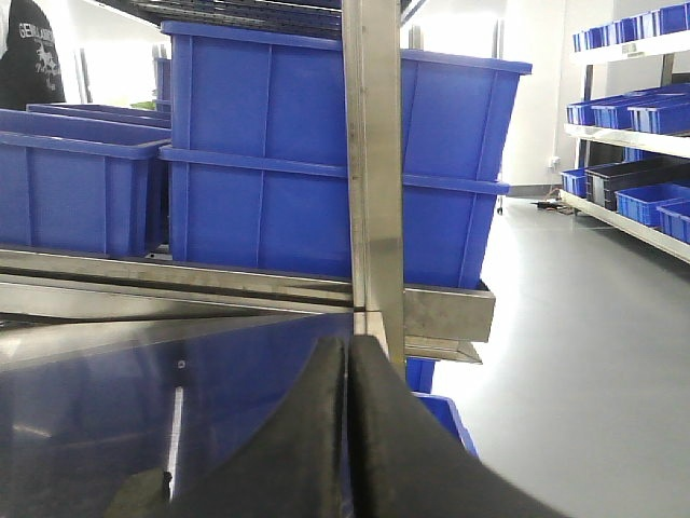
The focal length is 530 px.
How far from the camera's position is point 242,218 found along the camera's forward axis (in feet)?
2.374

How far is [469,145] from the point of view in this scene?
729 mm

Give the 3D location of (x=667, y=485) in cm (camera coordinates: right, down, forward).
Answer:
(94.4, 71.0, 158.3)

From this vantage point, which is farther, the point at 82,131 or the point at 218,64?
the point at 82,131

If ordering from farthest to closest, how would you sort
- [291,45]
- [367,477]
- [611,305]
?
[611,305]
[291,45]
[367,477]

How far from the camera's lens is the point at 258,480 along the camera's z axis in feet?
0.214

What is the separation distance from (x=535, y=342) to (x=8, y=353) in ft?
7.292

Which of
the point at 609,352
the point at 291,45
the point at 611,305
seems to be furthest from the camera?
the point at 611,305

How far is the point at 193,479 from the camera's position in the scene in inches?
15.08

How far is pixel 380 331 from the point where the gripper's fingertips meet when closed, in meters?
0.542

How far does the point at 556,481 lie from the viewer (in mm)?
1597

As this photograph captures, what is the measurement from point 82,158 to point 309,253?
318mm

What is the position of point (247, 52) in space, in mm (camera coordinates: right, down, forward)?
(-123, -236, 656)

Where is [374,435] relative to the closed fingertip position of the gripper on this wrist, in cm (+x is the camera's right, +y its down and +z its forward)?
(0.4, -0.1, -4.0)

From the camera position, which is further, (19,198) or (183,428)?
(19,198)

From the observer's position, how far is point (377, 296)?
27.08 inches

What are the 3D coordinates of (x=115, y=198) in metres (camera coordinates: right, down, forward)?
(-0.306, -0.061, 0.706)

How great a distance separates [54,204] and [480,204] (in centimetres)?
58.3

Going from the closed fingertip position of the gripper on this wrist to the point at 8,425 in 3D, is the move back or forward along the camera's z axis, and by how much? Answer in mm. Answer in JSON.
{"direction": "forward", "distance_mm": 330}

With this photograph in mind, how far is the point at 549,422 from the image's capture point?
1.874 m

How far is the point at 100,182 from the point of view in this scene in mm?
698

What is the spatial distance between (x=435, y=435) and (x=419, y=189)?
0.666m

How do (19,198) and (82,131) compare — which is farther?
(82,131)

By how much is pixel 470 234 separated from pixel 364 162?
215 millimetres

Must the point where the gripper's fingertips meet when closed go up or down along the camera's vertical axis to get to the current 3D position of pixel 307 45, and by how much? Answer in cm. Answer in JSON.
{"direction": "up", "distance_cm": 26.8}

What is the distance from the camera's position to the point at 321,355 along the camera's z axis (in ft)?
0.351

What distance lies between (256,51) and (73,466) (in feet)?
1.593
